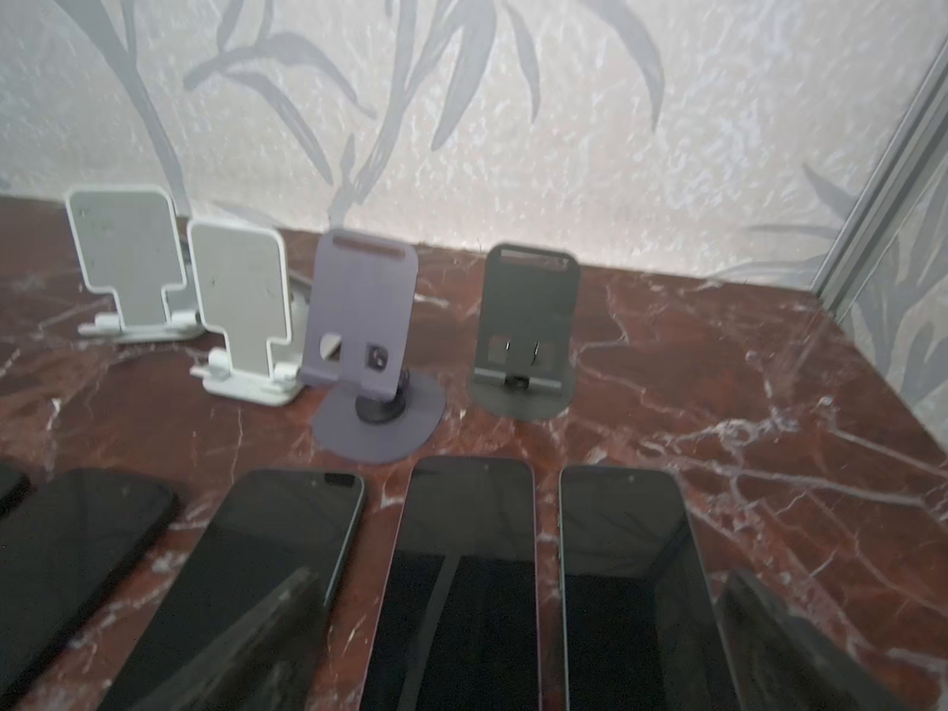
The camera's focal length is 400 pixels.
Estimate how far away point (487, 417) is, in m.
0.278
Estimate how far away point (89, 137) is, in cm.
48.7
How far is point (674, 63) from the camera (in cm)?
38.4
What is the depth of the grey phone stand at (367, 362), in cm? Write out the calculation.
Real span ≈ 13.0 cm
Edge pixels: (341, 230), (387, 462)
Span in pixels = sqrt((387 - 341)^2 + (462 - 230)^2) = 237 px
Distance = focal length * real span / span in pixels = 400 * 13.0 / 237 = 21.9 cm
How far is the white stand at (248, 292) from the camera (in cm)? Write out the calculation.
Real span ≈ 10.6 cm
Edge pixels: (247, 225), (250, 401)
Span in pixels = sqrt((250 - 247)^2 + (401 - 225)^2) = 176 px
Distance = focal length * real span / span in pixels = 400 * 10.6 / 176 = 24.1 cm
